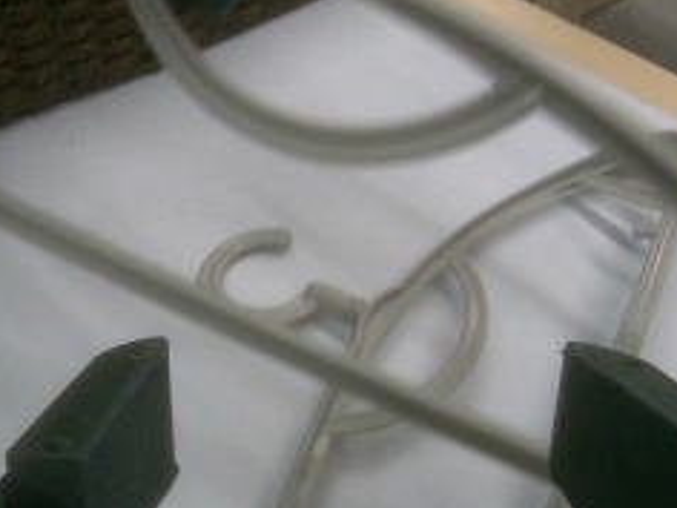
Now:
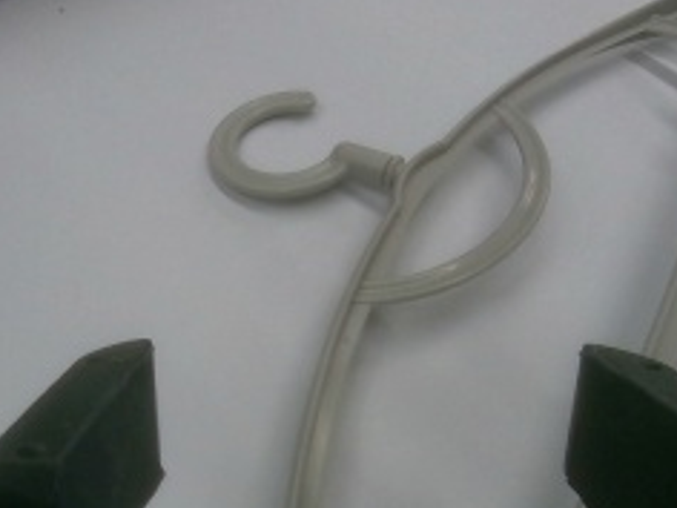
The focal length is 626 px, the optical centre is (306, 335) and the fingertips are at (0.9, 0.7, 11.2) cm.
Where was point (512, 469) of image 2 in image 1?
out of view
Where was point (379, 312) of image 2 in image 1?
[340, 443]
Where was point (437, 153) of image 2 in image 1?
[395, 293]
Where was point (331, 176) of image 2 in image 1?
[303, 312]
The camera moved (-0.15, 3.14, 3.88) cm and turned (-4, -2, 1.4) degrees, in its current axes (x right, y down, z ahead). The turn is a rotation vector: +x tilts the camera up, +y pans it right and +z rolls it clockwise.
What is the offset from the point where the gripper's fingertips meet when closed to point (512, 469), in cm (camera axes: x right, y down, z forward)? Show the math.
Same point in image 1: out of view, so can't triangulate
Depth by eye ≈ 18.9 cm
Right of the camera = (x - centre x) × depth / focal length = (512 - 306) × 18.9 / 626 = 6.2 cm
Down from the camera = (y - centre y) × depth / focal length = (469 - 335) × 18.9 / 626 = 4.0 cm
Offset = (right, down, depth) - fingertips = (6.2, 4.0, 18.9) - (0.9, 0.7, 11.2) = (5.3, 3.3, 7.7) cm
Would closing now pinch that exact spot? no
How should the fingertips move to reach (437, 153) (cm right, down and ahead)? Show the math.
Same point in image 1: (395, 293)
Lens distortion: small
Corrected for the turn = (395, 293) rotated by (4, 2, -1.4) degrees = (417, 246)
Shift in y = 246 - 153 = 93 px
Pixels from centre = 246 - 335 = -89 px
Depth = (focal length × move down - pixels from centre × move ahead) / shift = (626 × 3.14 - (-89) × 3.88) / 93 = (1965.64 - (-345.32)) / 93 = 2310.96 / 93 = 24.8 cm
Right of the camera = (x - centre x) × depth / focal length = (437 - 306) × 24.8 / 626 = 5.2 cm
Down from the camera = (y - centre y) × depth / focal length = (153 - 335) × 24.8 / 626 = -7.2 cm
Offset = (right, down, depth) - fingertips = (5.2, -7.2, 24.8) - (0.9, 0.7, 11.2) = (4.3, -7.9, 13.6) cm
Would closing now pinch that exact spot? no
